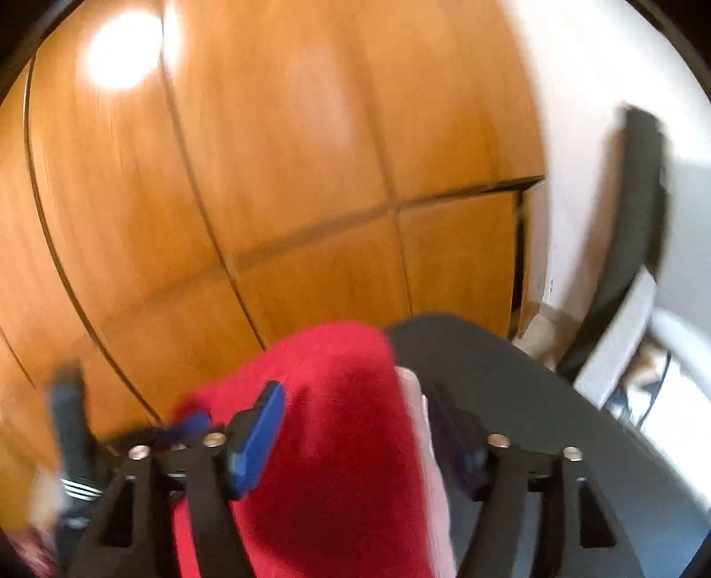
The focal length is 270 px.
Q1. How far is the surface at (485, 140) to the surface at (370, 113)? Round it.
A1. 38 centimeters.

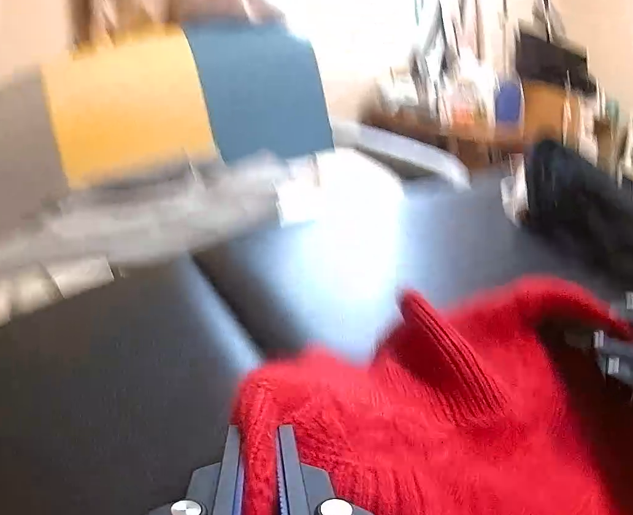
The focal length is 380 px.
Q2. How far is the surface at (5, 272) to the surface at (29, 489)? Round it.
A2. 60 centimeters.

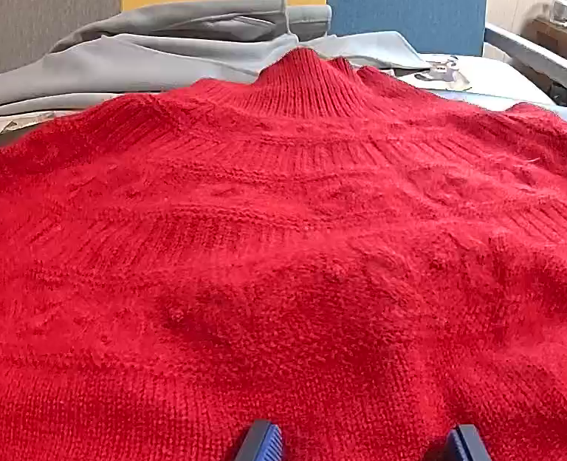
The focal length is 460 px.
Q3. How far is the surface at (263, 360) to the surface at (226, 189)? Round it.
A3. 10 centimeters.

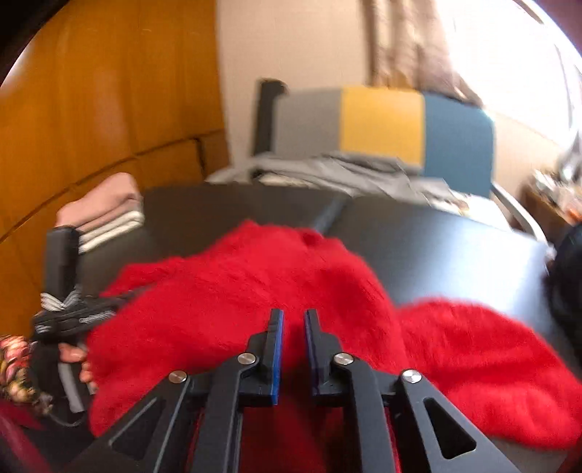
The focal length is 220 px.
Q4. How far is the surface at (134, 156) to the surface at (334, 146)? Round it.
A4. 102 centimeters.

